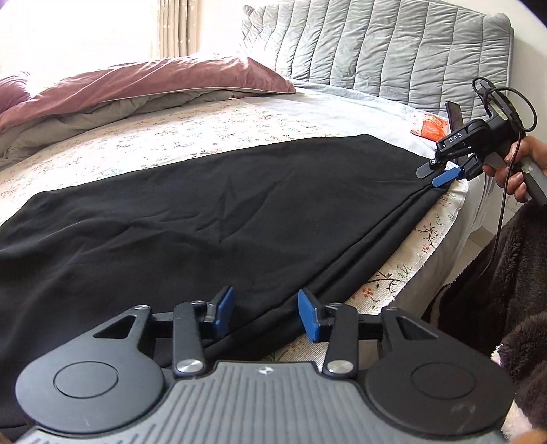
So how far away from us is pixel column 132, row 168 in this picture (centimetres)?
34.1 cm
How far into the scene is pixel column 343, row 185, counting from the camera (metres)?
0.295 m
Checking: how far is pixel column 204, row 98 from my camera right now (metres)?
0.802 m
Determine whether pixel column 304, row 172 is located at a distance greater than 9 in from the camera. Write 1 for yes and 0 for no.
1
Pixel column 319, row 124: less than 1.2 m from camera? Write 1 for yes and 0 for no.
1
